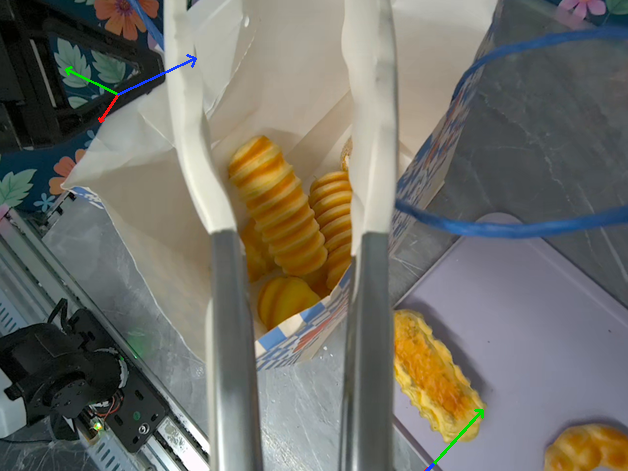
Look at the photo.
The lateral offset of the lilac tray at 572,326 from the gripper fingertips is 0.314m right.
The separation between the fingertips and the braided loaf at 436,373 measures 0.299m.
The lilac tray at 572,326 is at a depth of 0.377m.
